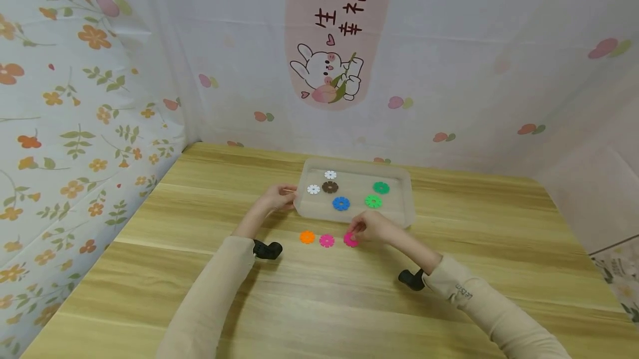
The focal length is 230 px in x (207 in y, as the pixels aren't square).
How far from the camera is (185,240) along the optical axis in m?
0.496

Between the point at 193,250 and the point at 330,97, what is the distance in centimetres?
46.5

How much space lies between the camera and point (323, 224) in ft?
1.742

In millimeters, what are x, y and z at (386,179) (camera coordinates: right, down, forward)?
(186, -1, 622)

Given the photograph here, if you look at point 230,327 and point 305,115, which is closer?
point 230,327

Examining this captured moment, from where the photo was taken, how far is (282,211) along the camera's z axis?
21.53 inches

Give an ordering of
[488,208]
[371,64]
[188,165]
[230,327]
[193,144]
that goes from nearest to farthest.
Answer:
[230,327], [371,64], [488,208], [188,165], [193,144]

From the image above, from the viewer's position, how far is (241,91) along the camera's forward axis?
0.538 meters

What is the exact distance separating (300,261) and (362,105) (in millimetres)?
395

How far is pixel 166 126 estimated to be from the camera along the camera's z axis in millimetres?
582

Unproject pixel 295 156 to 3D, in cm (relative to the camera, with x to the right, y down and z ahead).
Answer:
(-5.9, -7.8, 68.1)

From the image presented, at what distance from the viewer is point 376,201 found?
570 mm

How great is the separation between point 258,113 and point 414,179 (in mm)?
458

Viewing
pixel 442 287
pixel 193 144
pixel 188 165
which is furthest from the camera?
pixel 193 144

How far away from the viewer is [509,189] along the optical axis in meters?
0.608

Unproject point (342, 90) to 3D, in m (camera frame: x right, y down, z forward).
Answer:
(0.056, -0.213, 0.502)

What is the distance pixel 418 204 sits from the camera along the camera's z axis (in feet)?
1.904

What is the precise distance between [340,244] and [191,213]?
1.144ft

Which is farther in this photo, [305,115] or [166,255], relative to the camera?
[305,115]

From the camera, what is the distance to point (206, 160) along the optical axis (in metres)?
0.649

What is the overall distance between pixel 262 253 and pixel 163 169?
16.39 inches

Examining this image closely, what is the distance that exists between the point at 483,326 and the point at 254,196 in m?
0.493

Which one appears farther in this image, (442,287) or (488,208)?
(488,208)
